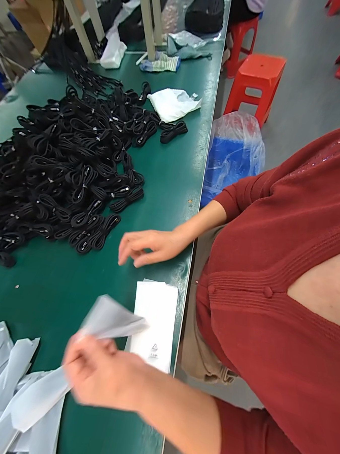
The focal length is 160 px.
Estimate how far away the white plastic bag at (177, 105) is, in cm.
64.7
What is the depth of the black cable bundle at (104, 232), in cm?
44.4
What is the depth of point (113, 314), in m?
0.27
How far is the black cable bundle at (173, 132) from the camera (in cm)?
57.9
